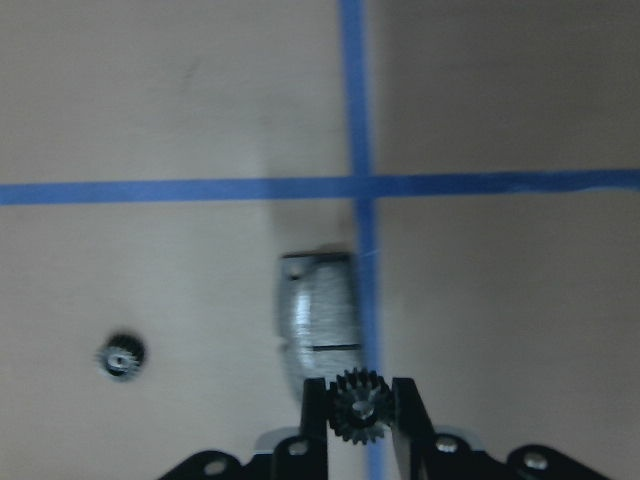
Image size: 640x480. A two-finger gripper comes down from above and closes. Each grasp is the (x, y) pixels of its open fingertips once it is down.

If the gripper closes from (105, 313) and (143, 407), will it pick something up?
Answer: No

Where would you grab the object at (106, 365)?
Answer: [[87, 366], [162, 352]]

